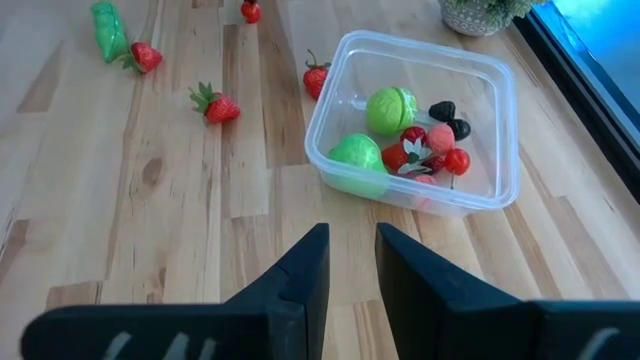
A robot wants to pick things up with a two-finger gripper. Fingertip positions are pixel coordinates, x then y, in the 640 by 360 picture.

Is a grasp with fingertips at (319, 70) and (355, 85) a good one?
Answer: Yes

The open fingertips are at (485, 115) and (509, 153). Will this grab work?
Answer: No

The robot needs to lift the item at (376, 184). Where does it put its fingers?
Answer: [[316, 91], [347, 99]]

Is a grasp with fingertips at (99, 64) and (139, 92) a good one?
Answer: No

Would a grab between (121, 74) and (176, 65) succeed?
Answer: No

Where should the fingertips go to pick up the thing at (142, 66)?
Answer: [[127, 68], [170, 54]]

